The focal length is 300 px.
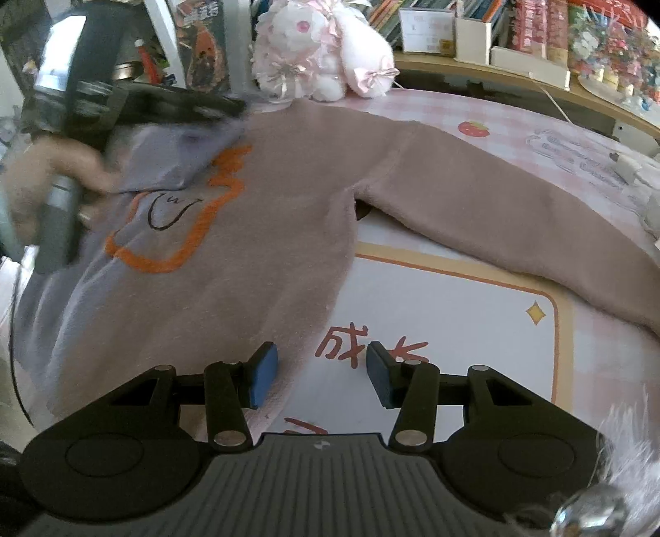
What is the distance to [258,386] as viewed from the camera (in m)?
0.095

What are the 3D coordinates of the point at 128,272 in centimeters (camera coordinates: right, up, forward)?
(-17.0, 0.2, 23.7)

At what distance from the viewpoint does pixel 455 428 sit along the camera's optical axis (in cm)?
13.2

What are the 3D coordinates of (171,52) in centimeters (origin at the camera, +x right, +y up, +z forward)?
(-30.7, 46.2, 46.1)

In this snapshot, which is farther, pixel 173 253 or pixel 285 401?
pixel 173 253

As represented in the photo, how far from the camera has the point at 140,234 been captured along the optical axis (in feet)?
0.867

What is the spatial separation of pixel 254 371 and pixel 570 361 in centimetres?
17.7

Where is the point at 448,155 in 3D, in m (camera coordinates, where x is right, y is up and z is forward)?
(0.118, 0.108, 0.248)

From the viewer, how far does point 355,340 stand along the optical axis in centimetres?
17.3

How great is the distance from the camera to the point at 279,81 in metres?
0.384

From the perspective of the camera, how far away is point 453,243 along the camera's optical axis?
0.196 meters

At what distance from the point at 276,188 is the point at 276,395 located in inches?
6.90

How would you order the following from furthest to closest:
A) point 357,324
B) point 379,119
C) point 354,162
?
point 379,119 > point 354,162 > point 357,324

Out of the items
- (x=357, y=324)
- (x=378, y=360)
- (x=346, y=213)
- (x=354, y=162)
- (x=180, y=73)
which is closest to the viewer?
(x=378, y=360)

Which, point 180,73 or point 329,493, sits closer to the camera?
point 329,493

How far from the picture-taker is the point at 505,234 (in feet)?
0.621

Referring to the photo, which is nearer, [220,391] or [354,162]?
[220,391]

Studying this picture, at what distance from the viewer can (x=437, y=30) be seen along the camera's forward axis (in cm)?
33.2

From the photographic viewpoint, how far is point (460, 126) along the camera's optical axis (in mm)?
293

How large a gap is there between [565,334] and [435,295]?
9.3cm

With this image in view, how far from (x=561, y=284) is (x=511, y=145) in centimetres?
18.0

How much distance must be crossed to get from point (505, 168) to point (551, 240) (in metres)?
0.091

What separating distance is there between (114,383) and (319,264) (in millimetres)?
167
